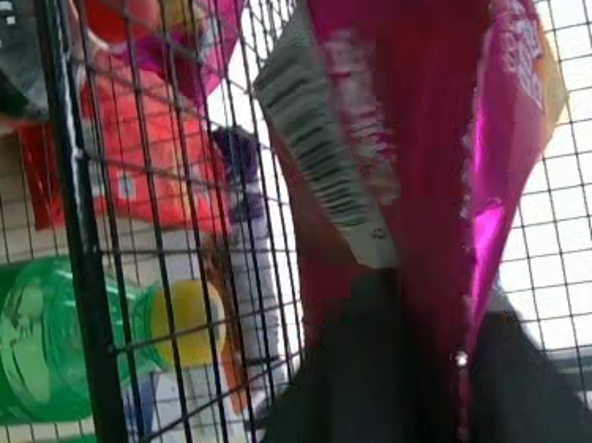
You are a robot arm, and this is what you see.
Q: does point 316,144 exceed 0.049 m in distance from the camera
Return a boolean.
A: true
